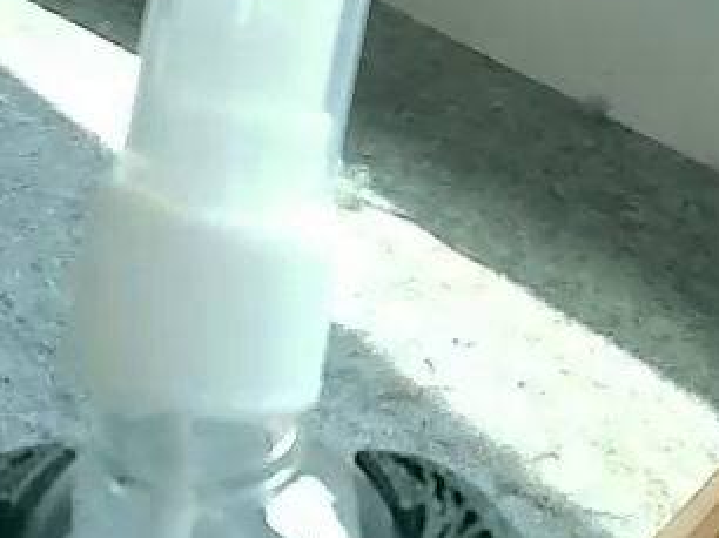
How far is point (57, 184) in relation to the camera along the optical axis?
0.391m

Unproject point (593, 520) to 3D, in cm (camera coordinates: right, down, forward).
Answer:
(6.7, 7.2, 31.5)

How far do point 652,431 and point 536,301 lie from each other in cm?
6.3

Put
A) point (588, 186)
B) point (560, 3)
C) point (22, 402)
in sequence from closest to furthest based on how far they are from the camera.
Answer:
point (22, 402)
point (588, 186)
point (560, 3)

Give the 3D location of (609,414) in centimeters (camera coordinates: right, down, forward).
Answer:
(8.0, 4.7, 35.0)

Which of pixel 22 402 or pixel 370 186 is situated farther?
pixel 370 186

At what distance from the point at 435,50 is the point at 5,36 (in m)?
0.206

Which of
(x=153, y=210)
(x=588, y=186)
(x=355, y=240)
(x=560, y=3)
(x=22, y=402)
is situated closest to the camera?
(x=153, y=210)

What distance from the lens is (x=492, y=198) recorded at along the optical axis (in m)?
0.435

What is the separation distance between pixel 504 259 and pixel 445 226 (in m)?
0.026

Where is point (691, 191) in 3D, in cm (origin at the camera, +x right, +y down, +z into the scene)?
(13.9, -3.3, 46.5)

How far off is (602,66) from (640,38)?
0.073 ft

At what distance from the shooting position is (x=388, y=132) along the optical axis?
46.0 centimetres

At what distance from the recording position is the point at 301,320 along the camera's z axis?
0.093 meters

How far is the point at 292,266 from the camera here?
90mm

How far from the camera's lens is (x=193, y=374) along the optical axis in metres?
0.091

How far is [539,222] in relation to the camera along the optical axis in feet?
1.403

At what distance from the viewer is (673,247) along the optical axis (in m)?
0.431

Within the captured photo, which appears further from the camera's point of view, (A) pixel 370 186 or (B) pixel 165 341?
(A) pixel 370 186

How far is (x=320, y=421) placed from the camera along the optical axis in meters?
0.322

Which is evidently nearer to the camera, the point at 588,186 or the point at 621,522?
the point at 621,522

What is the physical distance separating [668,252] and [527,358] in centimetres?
9.7
